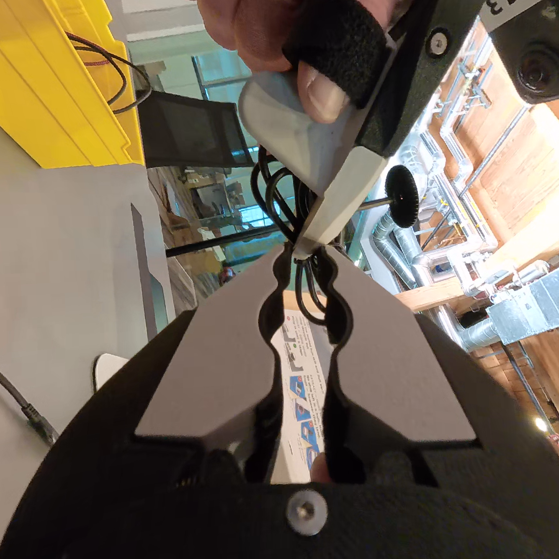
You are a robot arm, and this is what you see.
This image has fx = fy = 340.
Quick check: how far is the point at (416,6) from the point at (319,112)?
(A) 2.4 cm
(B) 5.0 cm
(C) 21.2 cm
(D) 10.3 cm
(B)
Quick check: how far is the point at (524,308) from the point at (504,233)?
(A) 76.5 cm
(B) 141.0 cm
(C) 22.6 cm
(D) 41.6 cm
(B)
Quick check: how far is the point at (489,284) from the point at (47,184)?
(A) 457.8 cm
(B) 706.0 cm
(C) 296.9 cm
(C)
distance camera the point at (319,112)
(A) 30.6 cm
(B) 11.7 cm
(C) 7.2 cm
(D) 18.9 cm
(B)
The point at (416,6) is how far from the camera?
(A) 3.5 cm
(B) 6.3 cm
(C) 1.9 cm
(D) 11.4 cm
(D)
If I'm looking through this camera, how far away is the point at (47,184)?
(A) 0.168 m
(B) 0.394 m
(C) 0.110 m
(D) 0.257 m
(B)
